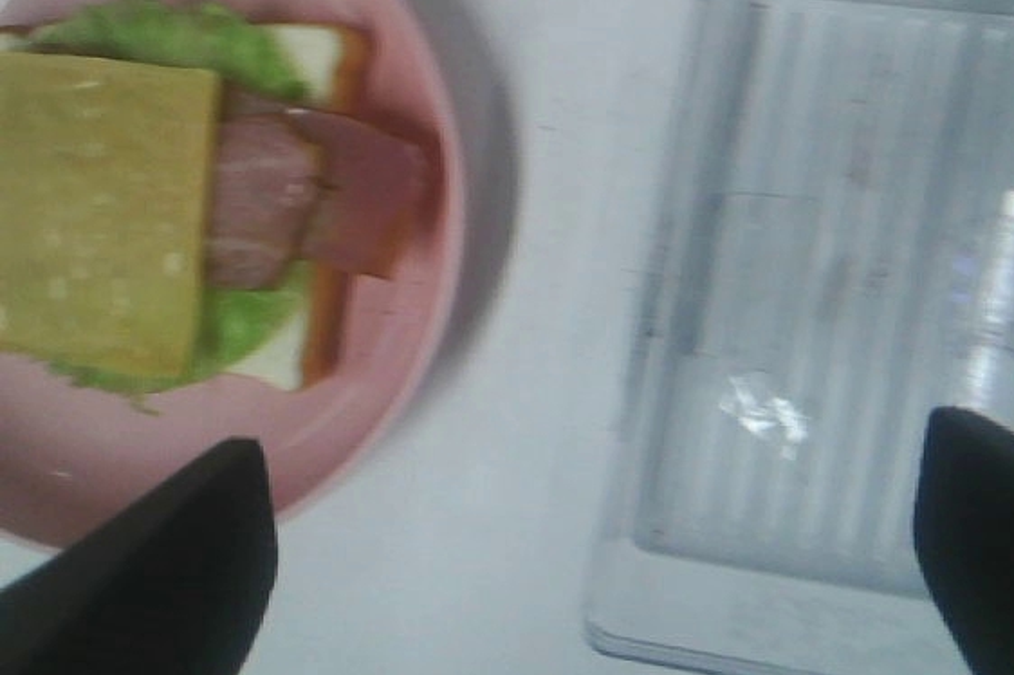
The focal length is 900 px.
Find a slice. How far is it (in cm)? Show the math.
Position in the image: (101, 237)
Opposite edges: (85, 365), (110, 61)
Size in pixels = √((110 - 85)² + (365 - 61)²) = 305 px
True size ≈ 8.8 cm
Distance from the camera = focal length × true size / size in pixels = 900 × 8.8 / 305 = 26.0 cm
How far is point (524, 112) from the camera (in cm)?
27.7
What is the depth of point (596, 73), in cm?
27.2
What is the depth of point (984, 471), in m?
0.10
